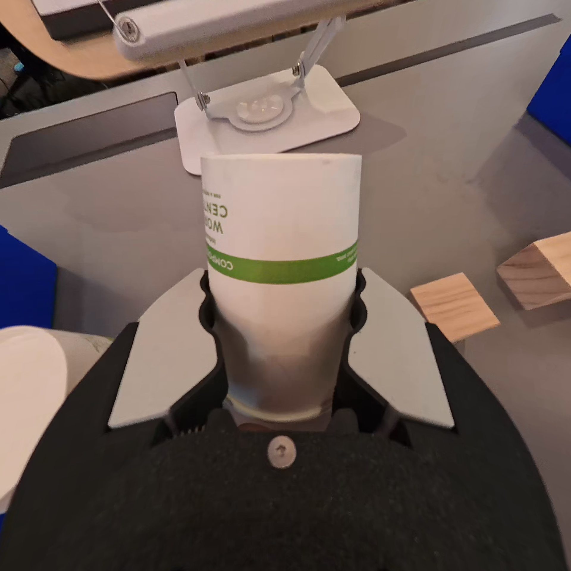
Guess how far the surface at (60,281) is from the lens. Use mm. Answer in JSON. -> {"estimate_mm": 241}
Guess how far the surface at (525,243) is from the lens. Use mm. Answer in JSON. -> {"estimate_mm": 206}
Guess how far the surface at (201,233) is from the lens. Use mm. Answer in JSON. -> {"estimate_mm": 249}
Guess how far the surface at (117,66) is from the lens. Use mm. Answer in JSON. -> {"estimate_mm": 172}
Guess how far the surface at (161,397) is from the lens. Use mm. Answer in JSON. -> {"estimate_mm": 63}
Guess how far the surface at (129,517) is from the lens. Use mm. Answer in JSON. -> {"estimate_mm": 41}
